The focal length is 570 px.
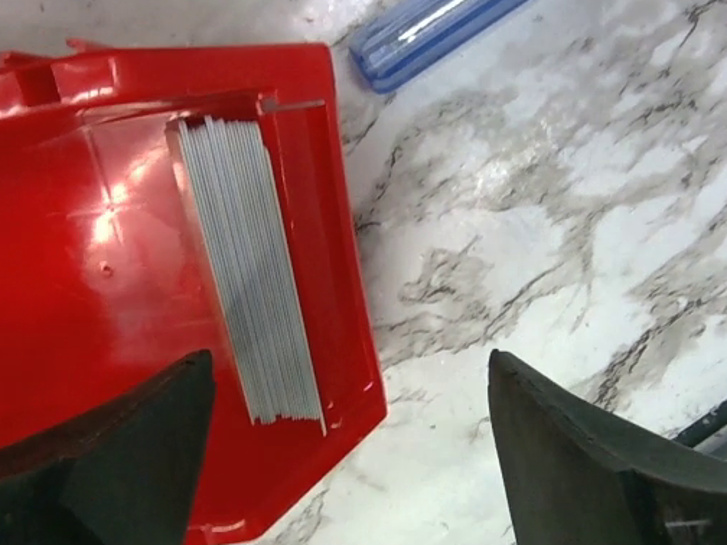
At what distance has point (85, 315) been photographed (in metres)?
0.203

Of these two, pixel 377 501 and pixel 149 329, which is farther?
pixel 377 501

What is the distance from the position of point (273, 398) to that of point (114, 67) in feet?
0.304

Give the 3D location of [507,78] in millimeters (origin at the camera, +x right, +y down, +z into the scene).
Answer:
(48, -65, 190)

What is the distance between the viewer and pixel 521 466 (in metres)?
0.115

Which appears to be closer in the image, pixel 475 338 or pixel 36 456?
pixel 36 456

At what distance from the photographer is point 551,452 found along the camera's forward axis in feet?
0.313

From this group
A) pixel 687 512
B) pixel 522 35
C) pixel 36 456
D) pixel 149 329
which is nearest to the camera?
pixel 687 512

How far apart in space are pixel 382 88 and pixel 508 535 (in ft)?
0.651

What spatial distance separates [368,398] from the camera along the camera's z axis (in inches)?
7.09

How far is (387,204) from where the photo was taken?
0.660 feet

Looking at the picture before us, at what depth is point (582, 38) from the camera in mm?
188

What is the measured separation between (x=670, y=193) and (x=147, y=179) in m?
0.185

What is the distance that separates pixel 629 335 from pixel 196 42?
191 mm

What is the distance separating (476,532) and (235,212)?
186mm

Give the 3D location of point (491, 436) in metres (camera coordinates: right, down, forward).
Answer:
(0.053, 0.068, 0.232)

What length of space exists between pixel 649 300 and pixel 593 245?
3.4 centimetres

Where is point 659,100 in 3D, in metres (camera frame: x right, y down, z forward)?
(0.102, -0.060, 0.194)

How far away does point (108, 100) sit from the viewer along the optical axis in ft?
0.391

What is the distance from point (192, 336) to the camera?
21.0 centimetres

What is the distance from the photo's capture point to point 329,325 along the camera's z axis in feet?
0.535

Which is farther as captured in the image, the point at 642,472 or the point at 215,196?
the point at 215,196

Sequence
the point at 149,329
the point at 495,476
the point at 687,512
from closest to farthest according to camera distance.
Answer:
1. the point at 687,512
2. the point at 149,329
3. the point at 495,476
